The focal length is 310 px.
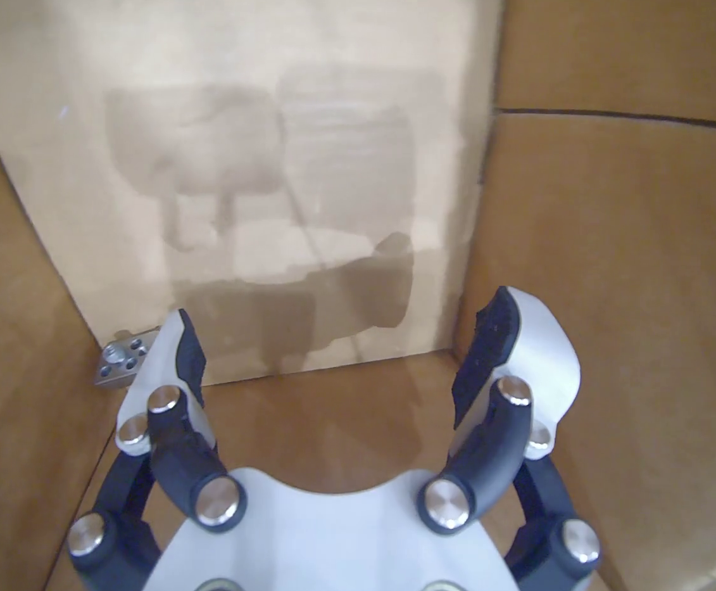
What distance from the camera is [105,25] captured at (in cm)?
9.4

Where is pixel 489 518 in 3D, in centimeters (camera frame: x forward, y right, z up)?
(12.5, 5.5, -9.4)

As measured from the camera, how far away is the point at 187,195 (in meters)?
0.13

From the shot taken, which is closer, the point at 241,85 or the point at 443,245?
the point at 241,85

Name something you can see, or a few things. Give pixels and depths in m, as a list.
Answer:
- box [616,288]: 0.096 m
- small metal block [121,365]: 0.148 m

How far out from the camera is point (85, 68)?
0.10 metres

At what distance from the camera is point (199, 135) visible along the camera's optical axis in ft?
0.39

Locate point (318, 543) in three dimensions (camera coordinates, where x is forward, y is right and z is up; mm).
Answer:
(52, -7, -44)

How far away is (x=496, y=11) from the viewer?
0.384 ft

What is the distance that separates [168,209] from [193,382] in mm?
85

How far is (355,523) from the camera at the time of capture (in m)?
0.05

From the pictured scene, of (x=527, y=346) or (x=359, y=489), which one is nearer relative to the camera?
(x=527, y=346)

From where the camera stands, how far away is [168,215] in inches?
5.22

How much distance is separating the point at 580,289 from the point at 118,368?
8.41 inches

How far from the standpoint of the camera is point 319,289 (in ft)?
0.55

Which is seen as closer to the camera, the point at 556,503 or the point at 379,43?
the point at 556,503

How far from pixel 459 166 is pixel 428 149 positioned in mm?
19

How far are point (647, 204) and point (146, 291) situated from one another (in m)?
0.20
